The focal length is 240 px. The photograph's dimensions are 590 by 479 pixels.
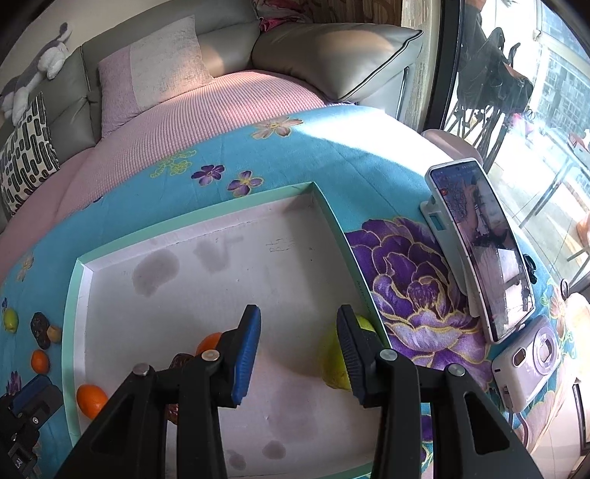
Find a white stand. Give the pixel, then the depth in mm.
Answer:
(455,258), 179 mm

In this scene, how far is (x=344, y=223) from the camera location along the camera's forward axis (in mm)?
216

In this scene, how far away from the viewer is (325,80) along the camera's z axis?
0.427 metres

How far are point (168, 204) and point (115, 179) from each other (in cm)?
22.5

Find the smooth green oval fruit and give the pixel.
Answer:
[334,361]

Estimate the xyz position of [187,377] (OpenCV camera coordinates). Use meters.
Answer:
(-0.037, 0.046, 0.063)

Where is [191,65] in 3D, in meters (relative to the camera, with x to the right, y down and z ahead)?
(-0.320, -0.546, 0.526)

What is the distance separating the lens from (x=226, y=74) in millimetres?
692

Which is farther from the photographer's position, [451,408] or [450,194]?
[450,194]

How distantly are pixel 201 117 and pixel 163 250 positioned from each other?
0.332 metres

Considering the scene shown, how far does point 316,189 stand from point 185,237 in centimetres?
13.8

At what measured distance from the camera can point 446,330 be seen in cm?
14.8

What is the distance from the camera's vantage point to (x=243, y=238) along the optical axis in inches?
8.58

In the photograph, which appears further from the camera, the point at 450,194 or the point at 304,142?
the point at 304,142

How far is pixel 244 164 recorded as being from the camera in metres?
0.294

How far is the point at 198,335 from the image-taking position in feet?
0.548

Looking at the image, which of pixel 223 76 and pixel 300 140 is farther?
pixel 223 76

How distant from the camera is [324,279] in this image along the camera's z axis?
0.614 ft

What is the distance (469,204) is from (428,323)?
0.106 m
